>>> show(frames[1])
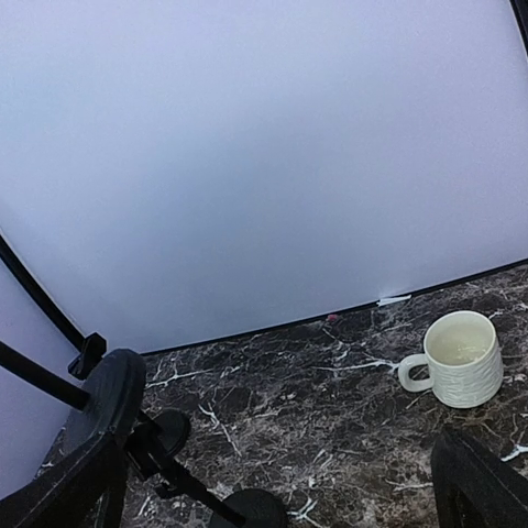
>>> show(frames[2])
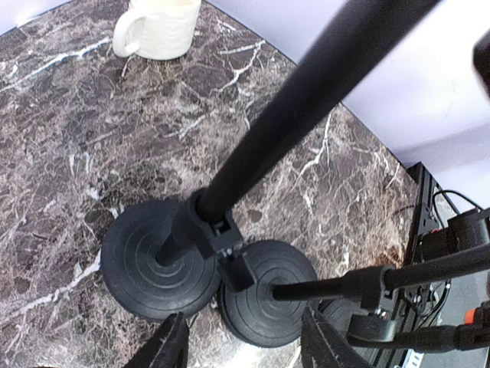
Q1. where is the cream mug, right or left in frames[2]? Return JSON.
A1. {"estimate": "left"}

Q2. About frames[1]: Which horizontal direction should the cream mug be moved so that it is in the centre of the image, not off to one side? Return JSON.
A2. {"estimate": "left"}

